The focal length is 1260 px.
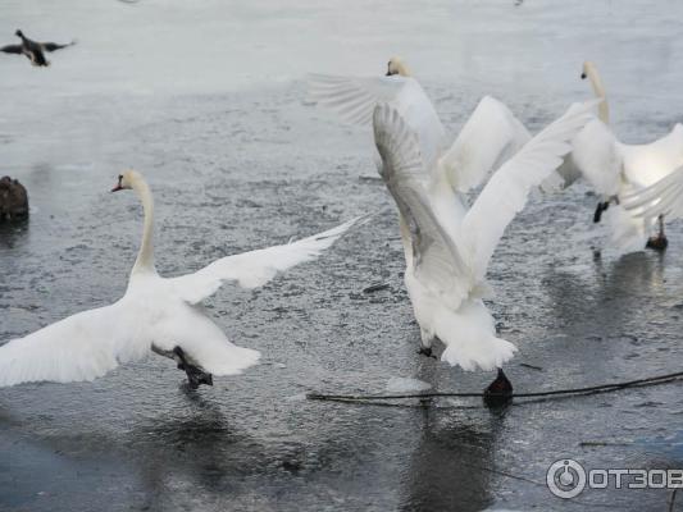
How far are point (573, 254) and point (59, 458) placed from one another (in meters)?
4.34

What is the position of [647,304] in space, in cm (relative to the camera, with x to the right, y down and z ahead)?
(188, 29, 774)

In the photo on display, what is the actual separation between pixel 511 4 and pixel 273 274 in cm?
1633

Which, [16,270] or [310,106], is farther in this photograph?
[310,106]

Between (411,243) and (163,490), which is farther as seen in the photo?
(411,243)

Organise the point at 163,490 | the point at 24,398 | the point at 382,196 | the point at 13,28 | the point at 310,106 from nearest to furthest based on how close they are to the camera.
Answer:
the point at 163,490 → the point at 24,398 → the point at 382,196 → the point at 310,106 → the point at 13,28

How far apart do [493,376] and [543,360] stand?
38 centimetres

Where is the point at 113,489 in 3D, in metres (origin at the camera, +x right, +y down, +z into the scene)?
(-0.98, 1.00, 5.43)

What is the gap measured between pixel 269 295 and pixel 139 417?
1976mm

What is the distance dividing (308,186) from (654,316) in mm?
3869

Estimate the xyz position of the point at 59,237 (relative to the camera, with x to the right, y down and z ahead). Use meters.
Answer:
(-2.07, -0.14, 9.30)

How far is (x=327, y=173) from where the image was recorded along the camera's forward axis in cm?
1099

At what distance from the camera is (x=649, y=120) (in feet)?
41.3

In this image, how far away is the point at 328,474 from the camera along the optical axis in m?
5.53

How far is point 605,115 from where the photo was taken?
10.5 metres

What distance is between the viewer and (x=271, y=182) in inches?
423

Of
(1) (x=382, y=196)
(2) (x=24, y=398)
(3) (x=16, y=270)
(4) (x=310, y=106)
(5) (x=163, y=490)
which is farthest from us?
(4) (x=310, y=106)

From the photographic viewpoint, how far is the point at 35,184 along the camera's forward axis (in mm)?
10791

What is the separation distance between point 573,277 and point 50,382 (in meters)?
3.56

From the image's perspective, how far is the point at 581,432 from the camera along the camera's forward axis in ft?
19.3

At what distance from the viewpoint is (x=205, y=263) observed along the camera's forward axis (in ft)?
28.3

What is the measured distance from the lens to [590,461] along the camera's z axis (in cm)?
556

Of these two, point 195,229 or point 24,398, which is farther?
point 195,229
